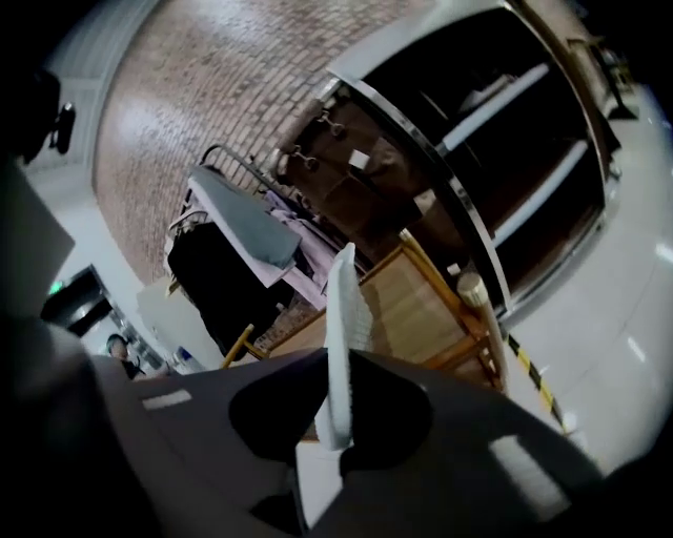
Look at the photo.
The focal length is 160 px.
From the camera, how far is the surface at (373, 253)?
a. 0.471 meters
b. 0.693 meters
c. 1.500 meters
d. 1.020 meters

a.

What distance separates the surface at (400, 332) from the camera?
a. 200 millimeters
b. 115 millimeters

a.

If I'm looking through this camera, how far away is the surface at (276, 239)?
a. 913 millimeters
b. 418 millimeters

b.

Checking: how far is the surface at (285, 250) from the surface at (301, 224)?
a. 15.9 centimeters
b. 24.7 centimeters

a.

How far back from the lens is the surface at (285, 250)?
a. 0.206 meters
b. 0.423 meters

b.

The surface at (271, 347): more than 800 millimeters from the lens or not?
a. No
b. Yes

a.

